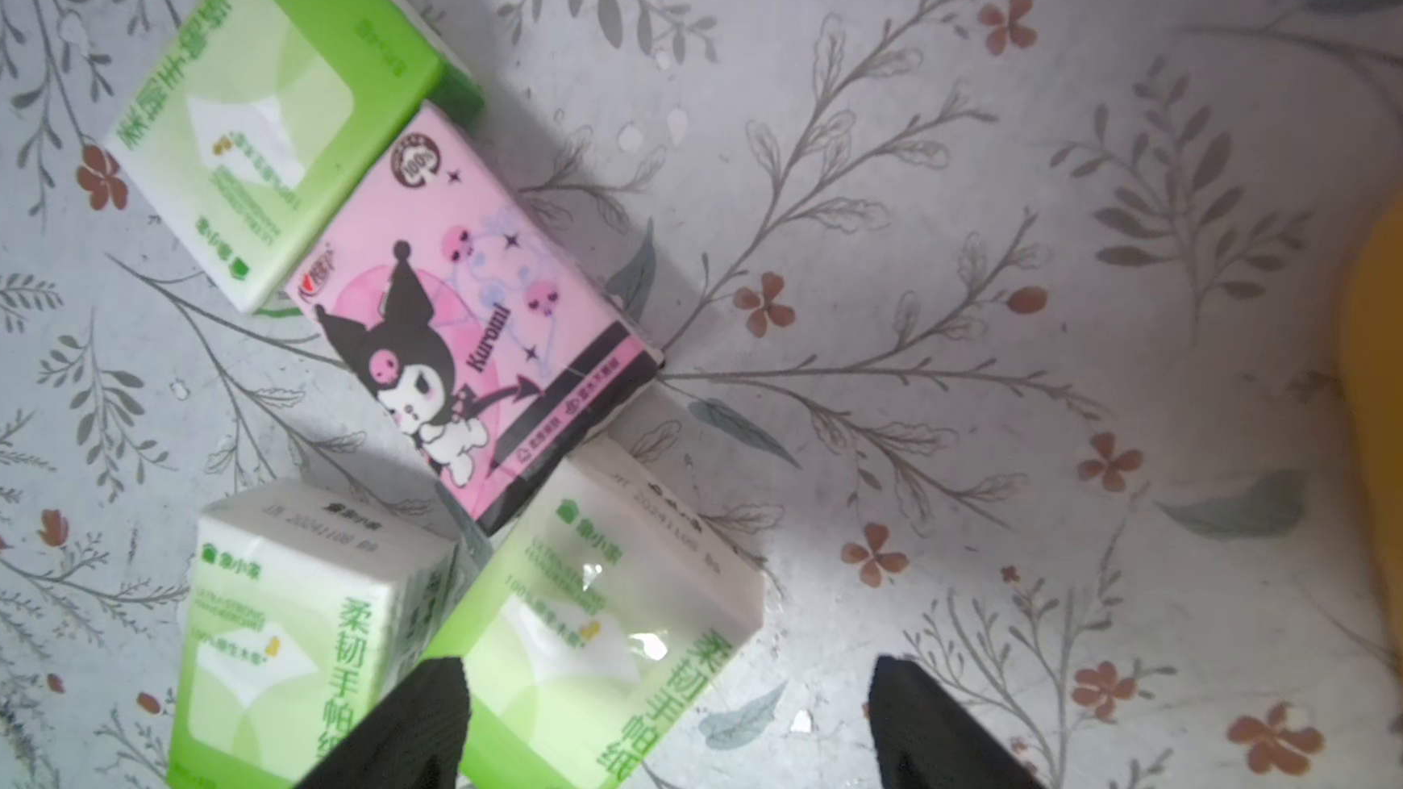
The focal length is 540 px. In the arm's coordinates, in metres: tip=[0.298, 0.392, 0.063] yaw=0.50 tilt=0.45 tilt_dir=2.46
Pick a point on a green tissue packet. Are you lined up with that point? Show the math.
Green tissue packet: pixel (298, 67)
Where the gripper would land: (685, 642)
Offset right in the image ≈ -0.083 m
Offset up in the image ≈ 0.113 m
Image right, in the arm's axes = (cos(yaw), sin(yaw)) = (cos(0.50), sin(0.50)) = (0.878, 0.479)
Image up, in the arm's axes = (-sin(yaw), cos(yaw)) = (-0.479, 0.878)
Move = offset right × image right + offset up × image up = -0.083 × (0.878, 0.479) + 0.113 × (-0.479, 0.878) = (-0.127, 0.059) m
New position = tip + move = (0.298, 0.392) + (-0.127, 0.059) = (0.171, 0.451) m
Length of the move = √((-0.127)² + 0.059²) = 0.140 m
Lined up (within 0.02 m)? 0.140 ≥ 0.02, so no
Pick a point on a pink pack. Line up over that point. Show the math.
Pink pack: pixel (465, 319)
Where the gripper would land: (685, 642)
Offset right in the image ≈ -0.046 m
Offset up in the image ≈ 0.063 m
Image right, in the arm's axes = (cos(yaw), sin(yaw)) = (cos(0.50), sin(0.50)) = (0.878, 0.479)
Image up, in the arm's axes = (-sin(yaw), cos(yaw)) = (-0.479, 0.878)
Move = offset right × image right + offset up × image up = -0.046 × (0.878, 0.479) + 0.063 × (-0.479, 0.878) = (-0.071, 0.033) m
New position = tip + move = (0.298, 0.392) + (-0.071, 0.033) = (0.227, 0.425) m
Length of the move = √((-0.071)² + 0.033²) = 0.078 m
Lined up before the move (within 0.02 m)? 0.078 ≥ 0.02, so no
